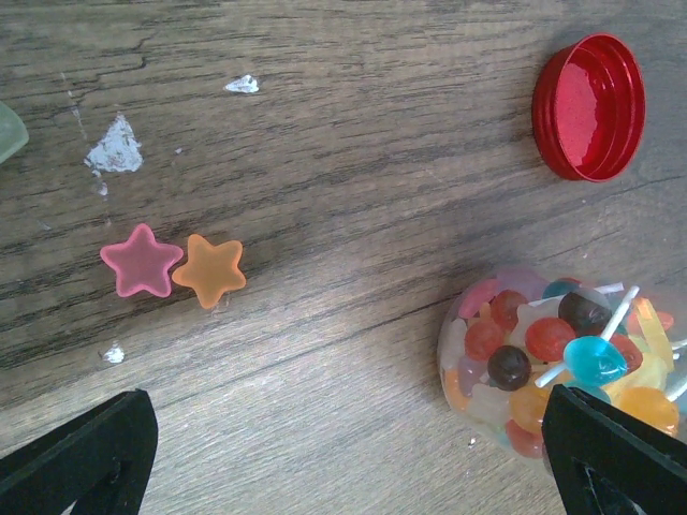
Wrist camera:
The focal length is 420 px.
- end effector approach distance the red lid at (588, 105): 144mm.
- jaw alignment to the red lid at (588, 105): 117mm to the right / 55mm up.
- required lateral move for the jar at (542, 359): Right.
